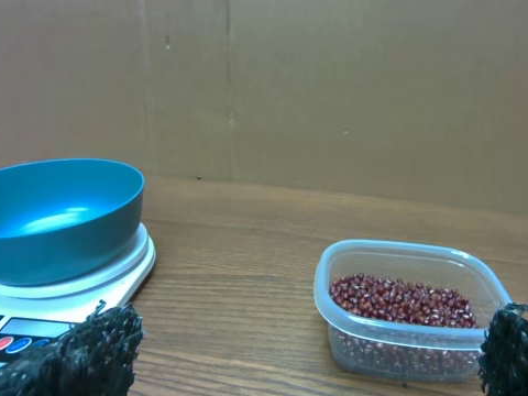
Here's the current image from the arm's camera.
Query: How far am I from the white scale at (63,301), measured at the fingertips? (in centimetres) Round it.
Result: 32
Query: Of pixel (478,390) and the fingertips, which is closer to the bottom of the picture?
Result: pixel (478,390)
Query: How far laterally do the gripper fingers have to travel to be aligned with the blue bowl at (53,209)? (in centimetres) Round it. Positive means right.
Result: -30
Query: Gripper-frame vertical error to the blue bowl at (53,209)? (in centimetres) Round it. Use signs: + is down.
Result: 11
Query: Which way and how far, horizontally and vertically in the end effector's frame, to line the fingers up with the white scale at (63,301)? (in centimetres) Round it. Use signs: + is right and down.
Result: [-22, 14]
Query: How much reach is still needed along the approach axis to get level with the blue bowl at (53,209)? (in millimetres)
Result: 281
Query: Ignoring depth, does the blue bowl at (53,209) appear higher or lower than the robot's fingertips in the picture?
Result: higher
